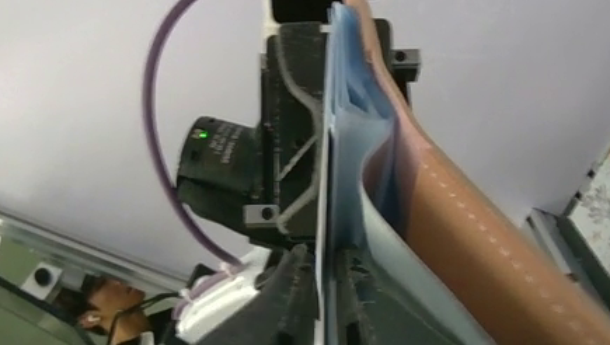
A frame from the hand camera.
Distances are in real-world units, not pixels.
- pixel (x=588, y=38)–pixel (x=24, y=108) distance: 28 in
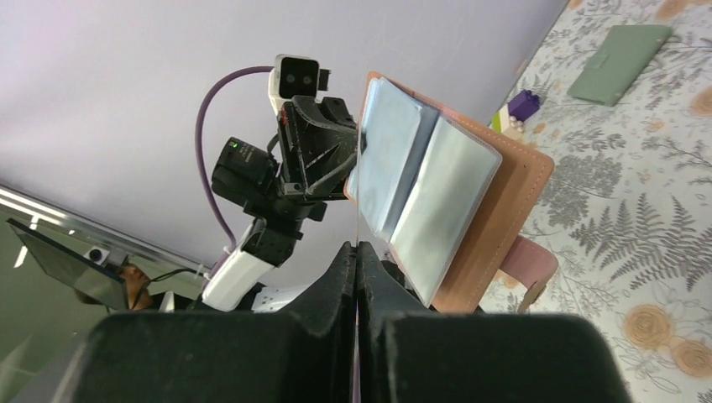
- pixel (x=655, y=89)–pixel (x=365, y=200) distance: 16 in
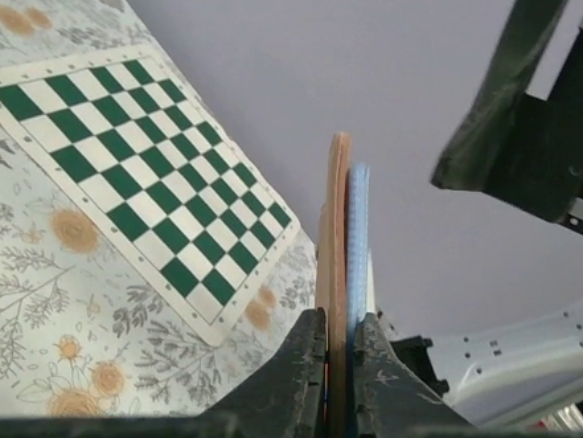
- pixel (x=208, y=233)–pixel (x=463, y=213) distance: 15 in
